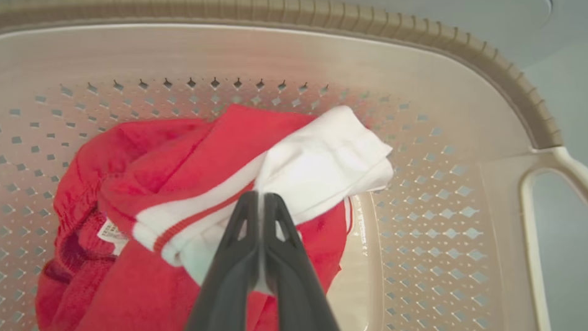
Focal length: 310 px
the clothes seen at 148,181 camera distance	127 mm
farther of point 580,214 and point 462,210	Point 580,214
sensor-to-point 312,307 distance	63 mm
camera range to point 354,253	235 mm
